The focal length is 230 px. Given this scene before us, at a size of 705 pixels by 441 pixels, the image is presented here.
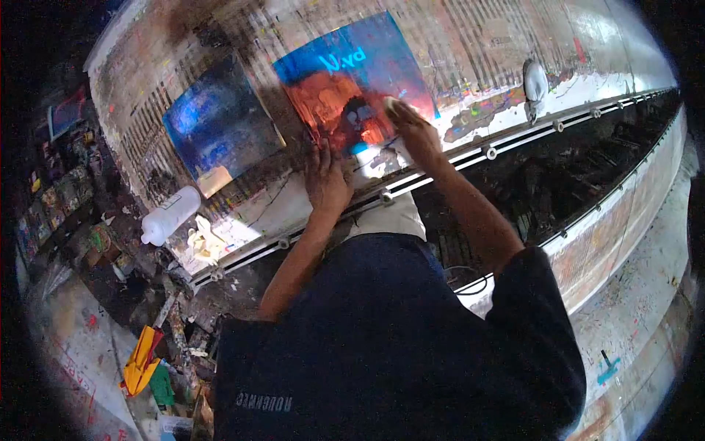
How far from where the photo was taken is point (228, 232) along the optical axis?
0.609m

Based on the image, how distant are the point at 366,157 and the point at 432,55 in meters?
0.308

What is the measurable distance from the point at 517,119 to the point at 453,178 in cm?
32.9

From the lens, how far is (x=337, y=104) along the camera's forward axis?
45.7cm

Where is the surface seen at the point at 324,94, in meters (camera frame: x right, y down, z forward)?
(-0.081, -0.298, 0.443)

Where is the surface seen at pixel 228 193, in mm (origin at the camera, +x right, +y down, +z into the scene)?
(-368, -94, 547)

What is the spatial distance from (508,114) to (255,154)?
0.683m

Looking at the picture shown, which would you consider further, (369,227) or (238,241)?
(238,241)

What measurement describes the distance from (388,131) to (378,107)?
0.206 feet

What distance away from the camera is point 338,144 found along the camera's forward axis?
500mm

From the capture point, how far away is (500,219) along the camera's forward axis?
0.332 metres

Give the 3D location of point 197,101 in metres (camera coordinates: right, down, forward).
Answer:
(-0.420, -0.324, 0.402)

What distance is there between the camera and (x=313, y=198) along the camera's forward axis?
0.461 m

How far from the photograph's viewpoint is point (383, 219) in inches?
20.70

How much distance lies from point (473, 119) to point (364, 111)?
0.277 meters

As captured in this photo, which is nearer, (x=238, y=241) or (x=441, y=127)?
(x=441, y=127)

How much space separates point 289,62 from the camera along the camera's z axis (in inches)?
15.53

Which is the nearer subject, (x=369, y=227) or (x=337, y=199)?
(x=337, y=199)

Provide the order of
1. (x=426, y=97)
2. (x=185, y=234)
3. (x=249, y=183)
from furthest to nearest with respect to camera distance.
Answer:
(x=185, y=234) → (x=249, y=183) → (x=426, y=97)

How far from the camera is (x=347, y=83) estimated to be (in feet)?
1.416

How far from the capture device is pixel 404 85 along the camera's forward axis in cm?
43.5

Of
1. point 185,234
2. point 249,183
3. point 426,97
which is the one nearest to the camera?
point 426,97

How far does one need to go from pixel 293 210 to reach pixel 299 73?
0.365 metres
